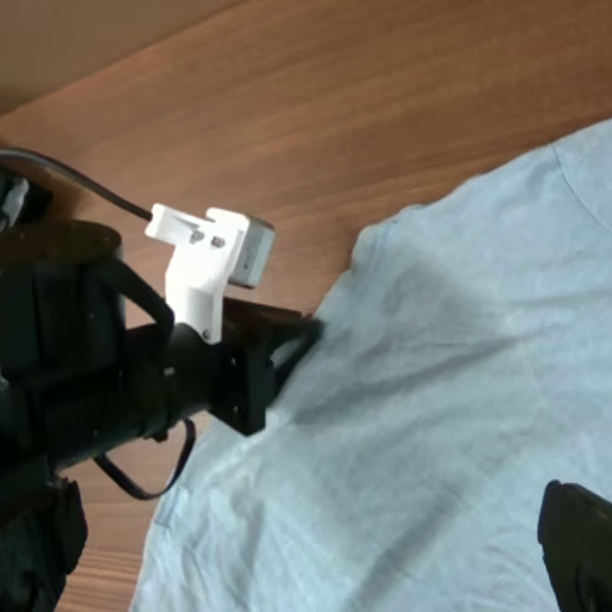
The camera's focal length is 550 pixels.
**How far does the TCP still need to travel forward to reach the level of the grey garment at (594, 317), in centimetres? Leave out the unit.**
23.3

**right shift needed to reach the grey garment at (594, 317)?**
yes

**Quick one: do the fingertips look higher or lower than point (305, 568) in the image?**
higher

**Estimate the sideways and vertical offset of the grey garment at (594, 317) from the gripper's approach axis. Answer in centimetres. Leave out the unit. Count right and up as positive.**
[17.2, -7.6]

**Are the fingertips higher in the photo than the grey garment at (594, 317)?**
no

